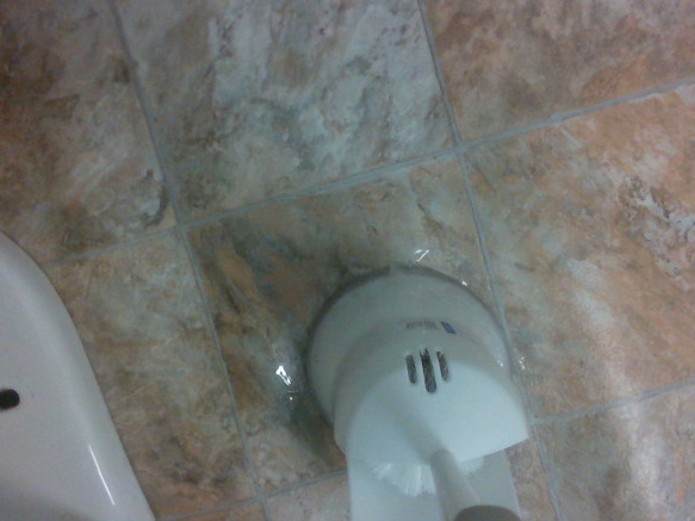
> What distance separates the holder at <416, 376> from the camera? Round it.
0.34 m
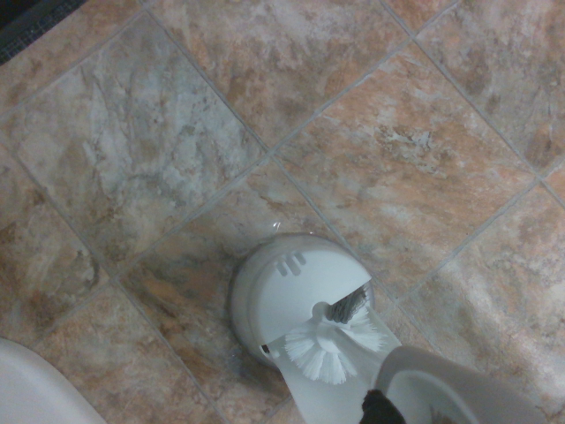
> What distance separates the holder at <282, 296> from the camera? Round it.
0.36 m
